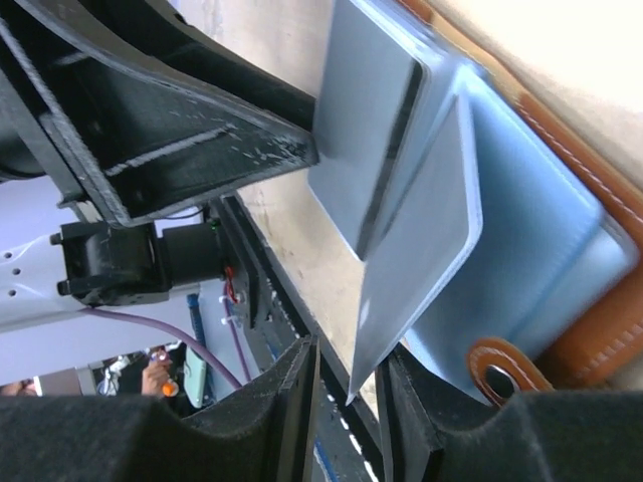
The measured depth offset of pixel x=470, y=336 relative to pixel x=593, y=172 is three centimetres.
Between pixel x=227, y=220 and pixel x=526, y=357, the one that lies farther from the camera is pixel x=227, y=220.
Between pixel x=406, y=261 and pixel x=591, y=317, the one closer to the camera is pixel x=591, y=317.
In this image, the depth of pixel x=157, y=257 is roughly forty-four centimetres.
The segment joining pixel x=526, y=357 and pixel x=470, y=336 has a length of two centimetres.
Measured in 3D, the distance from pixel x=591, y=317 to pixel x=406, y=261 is five centimetres.
